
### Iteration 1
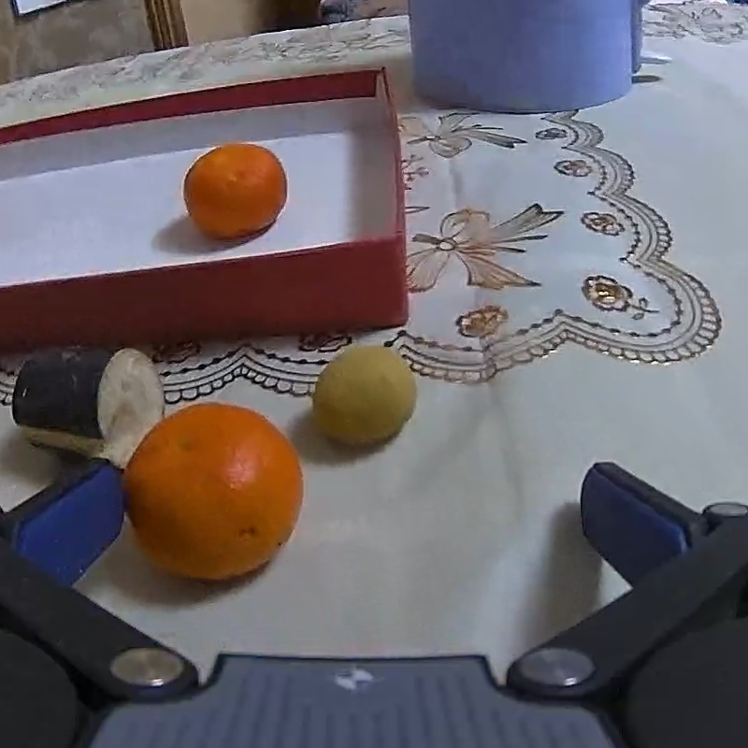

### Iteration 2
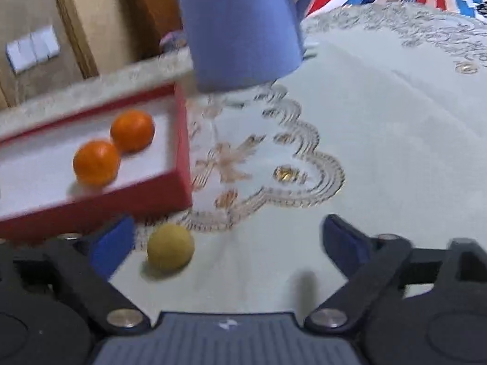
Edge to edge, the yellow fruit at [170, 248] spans 2.8 cm.
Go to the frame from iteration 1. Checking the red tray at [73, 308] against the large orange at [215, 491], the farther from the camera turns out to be the red tray.
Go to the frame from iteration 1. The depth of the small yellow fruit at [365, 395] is 18.4 cm.
